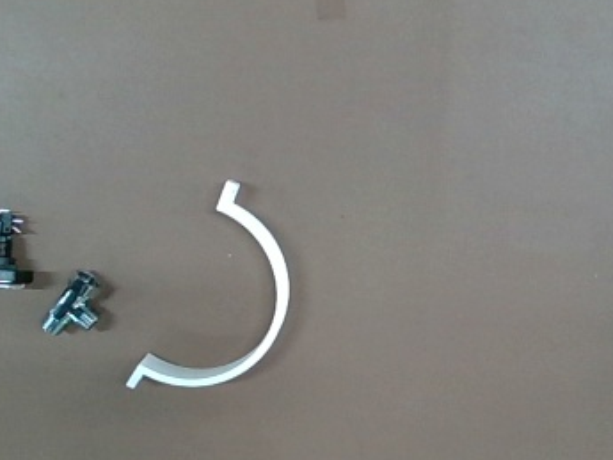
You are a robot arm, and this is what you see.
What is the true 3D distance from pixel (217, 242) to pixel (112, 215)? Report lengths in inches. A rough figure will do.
4 in
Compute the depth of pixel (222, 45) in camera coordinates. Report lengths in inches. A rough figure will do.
22 in
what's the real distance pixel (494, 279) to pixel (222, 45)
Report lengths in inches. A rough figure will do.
12 in
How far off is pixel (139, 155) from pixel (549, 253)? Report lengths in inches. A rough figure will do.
14 in
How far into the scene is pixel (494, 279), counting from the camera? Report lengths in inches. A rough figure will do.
22 in
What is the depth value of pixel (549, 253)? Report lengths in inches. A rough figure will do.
22 in
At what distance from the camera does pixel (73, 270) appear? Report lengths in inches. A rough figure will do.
24 in
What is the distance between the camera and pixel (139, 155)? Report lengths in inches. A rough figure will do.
23 in
